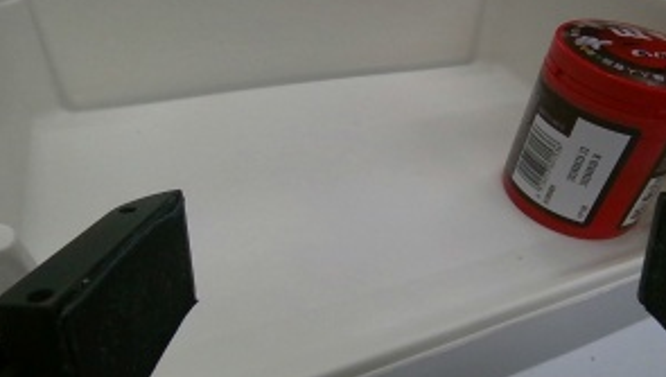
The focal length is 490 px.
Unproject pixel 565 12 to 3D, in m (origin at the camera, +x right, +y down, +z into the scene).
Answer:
(0.131, -0.099, 0.269)

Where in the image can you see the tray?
[260, 1]

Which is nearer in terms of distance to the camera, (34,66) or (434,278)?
(434,278)

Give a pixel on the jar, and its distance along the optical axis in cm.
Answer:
[610,129], 17.5 cm

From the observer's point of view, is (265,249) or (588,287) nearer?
(588,287)

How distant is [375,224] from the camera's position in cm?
20.9

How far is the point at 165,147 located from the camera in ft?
0.79

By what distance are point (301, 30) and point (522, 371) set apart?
20.8 cm

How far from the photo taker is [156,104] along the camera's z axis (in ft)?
0.88

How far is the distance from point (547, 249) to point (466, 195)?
0.144ft

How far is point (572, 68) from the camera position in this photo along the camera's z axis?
0.584 feet

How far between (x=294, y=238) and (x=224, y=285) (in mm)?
35

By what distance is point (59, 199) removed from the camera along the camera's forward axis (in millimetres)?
205

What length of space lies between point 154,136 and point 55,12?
6.9cm

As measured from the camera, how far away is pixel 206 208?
21.0 cm

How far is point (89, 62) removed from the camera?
250mm

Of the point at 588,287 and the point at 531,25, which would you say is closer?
the point at 588,287

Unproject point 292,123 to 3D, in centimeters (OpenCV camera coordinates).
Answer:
(-2.1, -3.4, 26.2)

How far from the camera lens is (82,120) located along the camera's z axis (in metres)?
0.25
